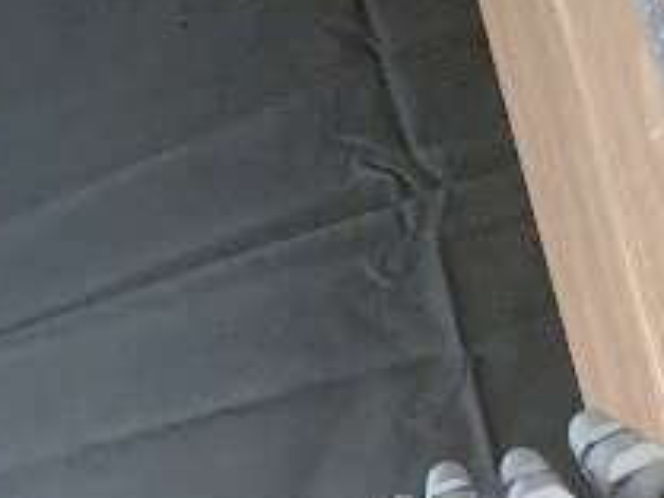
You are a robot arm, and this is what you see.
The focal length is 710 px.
Of the surface at 582,134 and the surface at 135,388, the camera is closer to the surface at 582,134.
The real-world distance between the surface at 624,394 and the surface at 582,134 is approximately 132mm.
The distance separating the surface at 179,398 and the surface at 135,388 is roughly 36mm.
Comparing the surface at 624,394 and the surface at 522,7, the smaller distance from the camera belongs to the surface at 624,394.
From the viewpoint of this photo, the surface at 179,398 is 519mm away.
